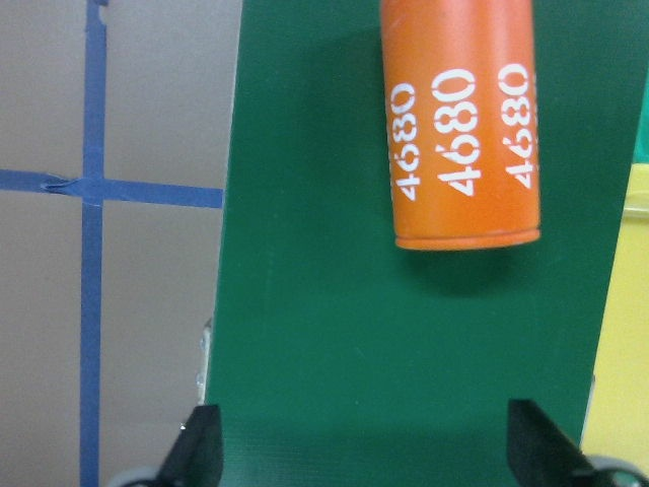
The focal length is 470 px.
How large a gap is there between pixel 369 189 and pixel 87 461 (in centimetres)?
21.6

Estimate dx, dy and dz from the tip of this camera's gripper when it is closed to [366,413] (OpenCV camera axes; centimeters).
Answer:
(0.3, 0.8, 2.4)

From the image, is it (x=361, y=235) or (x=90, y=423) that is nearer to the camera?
(x=361, y=235)

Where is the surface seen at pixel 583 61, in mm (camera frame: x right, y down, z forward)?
(93, -66, 172)

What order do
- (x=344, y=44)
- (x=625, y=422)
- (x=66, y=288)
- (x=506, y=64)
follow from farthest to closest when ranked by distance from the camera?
(x=625, y=422) > (x=66, y=288) > (x=344, y=44) > (x=506, y=64)

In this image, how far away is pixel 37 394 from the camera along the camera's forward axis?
0.247m

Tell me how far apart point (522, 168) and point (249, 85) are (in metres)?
0.096

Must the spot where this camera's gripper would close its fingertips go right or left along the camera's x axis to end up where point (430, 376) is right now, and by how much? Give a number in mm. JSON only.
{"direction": "right", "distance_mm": 28}

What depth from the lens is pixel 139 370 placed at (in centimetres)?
24.8

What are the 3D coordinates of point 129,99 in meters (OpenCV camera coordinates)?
(-0.100, -0.070, 0.232)

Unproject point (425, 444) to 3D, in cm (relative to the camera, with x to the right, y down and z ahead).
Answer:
(3.8, 8.2, 18.7)

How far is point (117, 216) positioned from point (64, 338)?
0.071m

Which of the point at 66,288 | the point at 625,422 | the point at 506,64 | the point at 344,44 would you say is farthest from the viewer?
the point at 625,422

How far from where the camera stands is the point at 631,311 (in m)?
0.255

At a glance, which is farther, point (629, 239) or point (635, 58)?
point (629, 239)

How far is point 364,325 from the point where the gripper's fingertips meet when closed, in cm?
3.4

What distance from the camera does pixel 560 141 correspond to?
17.5cm

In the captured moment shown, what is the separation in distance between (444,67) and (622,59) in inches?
3.36

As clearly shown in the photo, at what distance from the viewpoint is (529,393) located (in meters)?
0.185

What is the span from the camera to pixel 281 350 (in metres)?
0.178

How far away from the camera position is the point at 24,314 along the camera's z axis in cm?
24.2

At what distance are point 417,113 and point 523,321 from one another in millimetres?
95

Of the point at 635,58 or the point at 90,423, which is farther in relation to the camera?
the point at 90,423

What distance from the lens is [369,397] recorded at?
0.183 m

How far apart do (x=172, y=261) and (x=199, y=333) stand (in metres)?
0.041

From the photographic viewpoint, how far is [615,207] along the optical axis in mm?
178

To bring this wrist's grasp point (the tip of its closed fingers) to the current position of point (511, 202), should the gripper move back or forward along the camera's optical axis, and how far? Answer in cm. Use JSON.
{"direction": "back", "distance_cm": 2.0}
